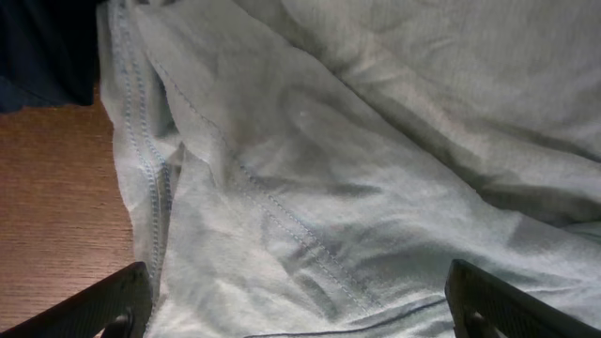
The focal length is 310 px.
Question: vertical offset of the dark garment seen at [49, 50] from the tool axis in the gripper frame? Give it in centimeters. A rough figure will do. Positive means up.
Answer: 6

Question: Quick one: depth of the dark garment seen at [49, 50]? Give it in centimeters. A rough figure will do.
Answer: 10

Question: Horizontally speaking, is the dark garment seen at [49, 50] right of the tool tip? (yes/no)
Answer: no

